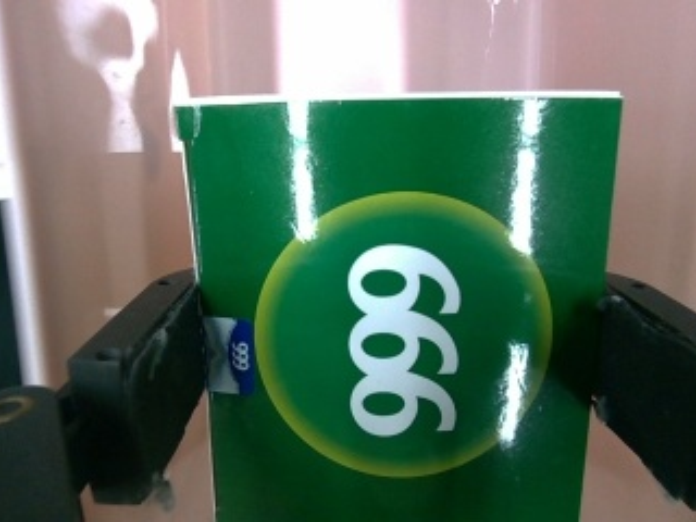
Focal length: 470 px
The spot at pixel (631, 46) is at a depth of 8.3in.
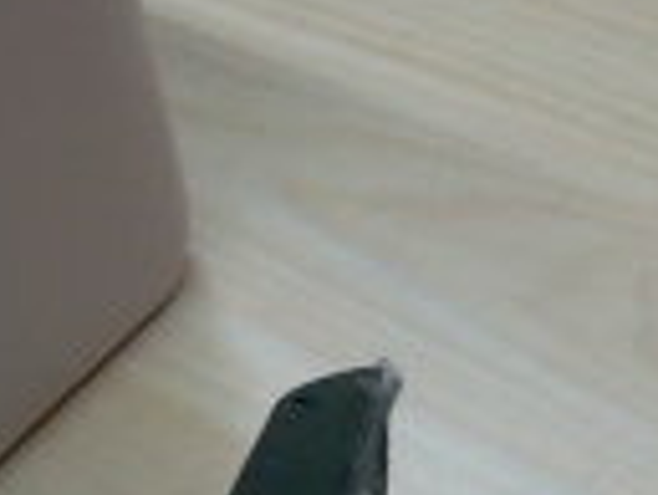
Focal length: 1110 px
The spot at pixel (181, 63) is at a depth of 10.6in.
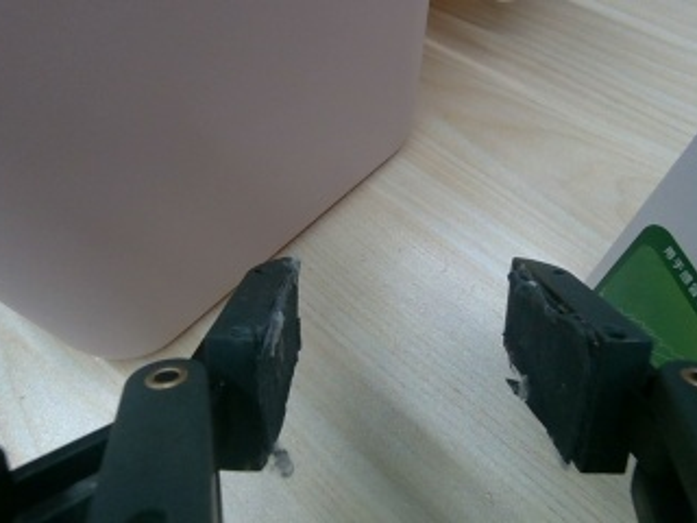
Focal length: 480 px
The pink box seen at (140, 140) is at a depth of 3.9in.
